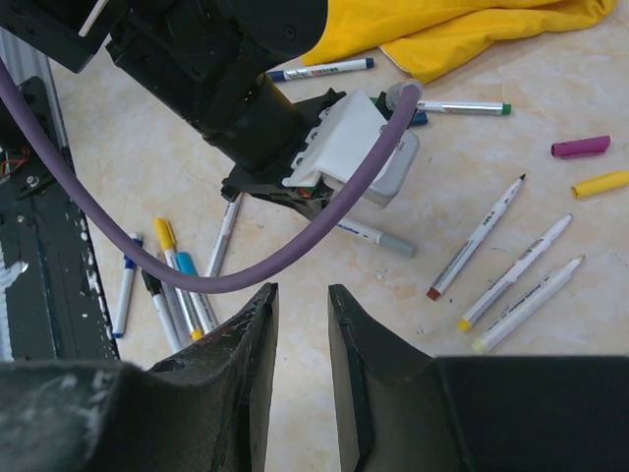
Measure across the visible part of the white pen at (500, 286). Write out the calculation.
True span ≈ 12.9 cm
Opposite edges: (460, 328), (570, 215)
Span in pixels = √((570 - 460)² + (328 - 215)²) = 158 px
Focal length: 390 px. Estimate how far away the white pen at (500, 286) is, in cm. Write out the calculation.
Depth = focal length × true span / span in pixels = 390 × 12.9 / 158 = 31.8 cm
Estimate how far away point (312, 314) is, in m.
0.346
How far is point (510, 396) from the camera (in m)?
0.032
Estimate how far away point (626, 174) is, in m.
0.302
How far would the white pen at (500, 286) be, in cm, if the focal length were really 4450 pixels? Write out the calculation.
Depth = focal length × true span / span in pixels = 4450 × 12.9 / 158 = 363.3 cm
